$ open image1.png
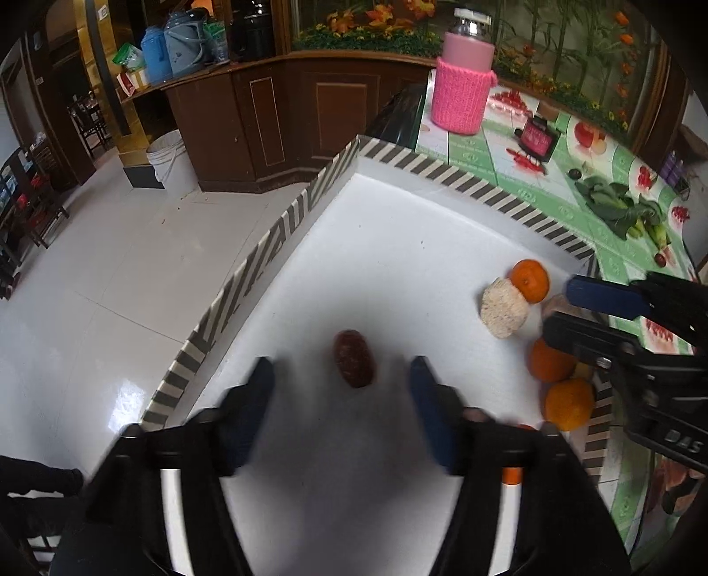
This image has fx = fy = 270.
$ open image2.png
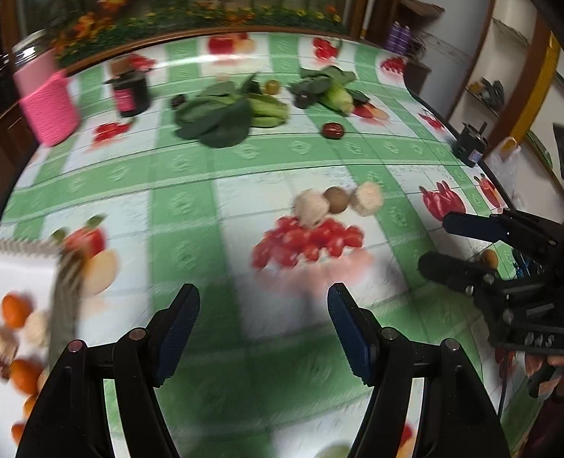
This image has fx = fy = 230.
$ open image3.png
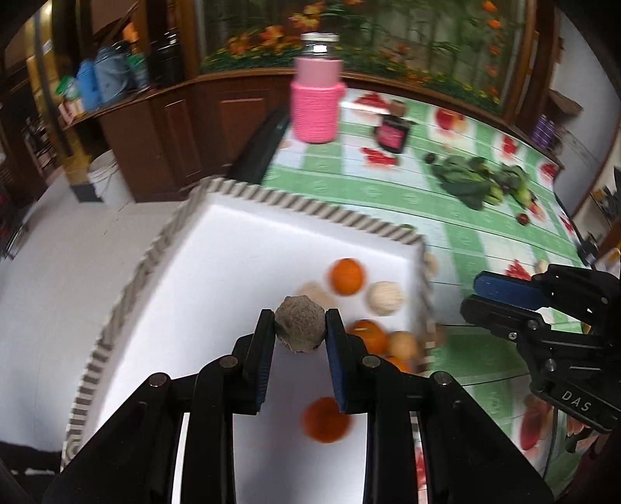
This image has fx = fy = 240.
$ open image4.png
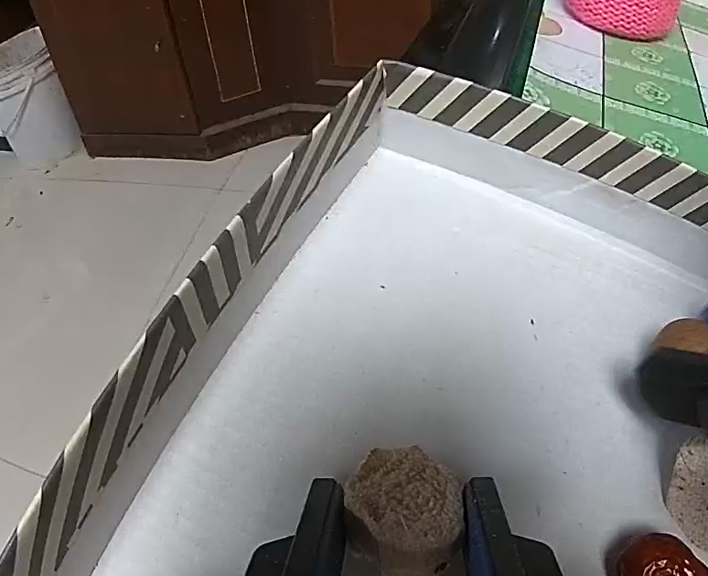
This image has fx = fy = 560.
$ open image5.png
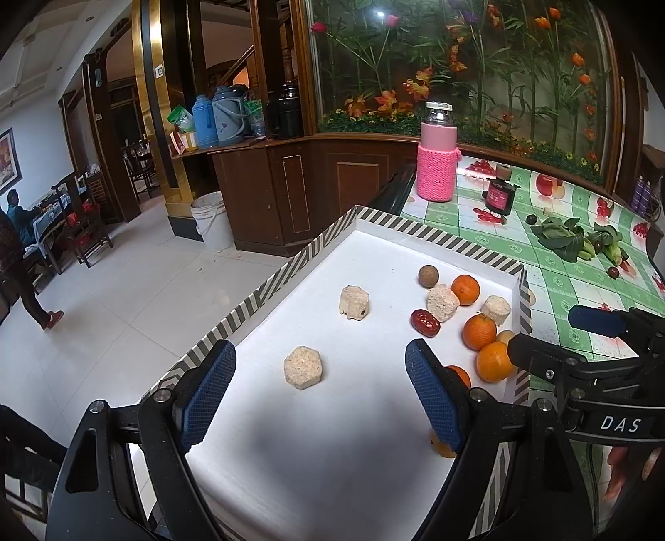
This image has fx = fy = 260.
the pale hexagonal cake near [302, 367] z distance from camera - 6.7 in
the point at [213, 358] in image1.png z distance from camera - 4.7 in
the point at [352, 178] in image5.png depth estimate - 52.4 in
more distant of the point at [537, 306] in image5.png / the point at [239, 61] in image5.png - the point at [239, 61] in image5.png
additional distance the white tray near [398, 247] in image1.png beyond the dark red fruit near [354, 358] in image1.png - 2.2 in
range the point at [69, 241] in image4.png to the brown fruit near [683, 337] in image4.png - 57.0 in
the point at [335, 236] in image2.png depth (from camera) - 7.4 in
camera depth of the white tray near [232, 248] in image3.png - 8.5 in
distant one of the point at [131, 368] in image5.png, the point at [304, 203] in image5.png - the point at [304, 203] in image5.png
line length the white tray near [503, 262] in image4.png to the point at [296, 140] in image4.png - 55.0 in
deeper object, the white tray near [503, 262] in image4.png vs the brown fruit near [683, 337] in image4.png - the white tray
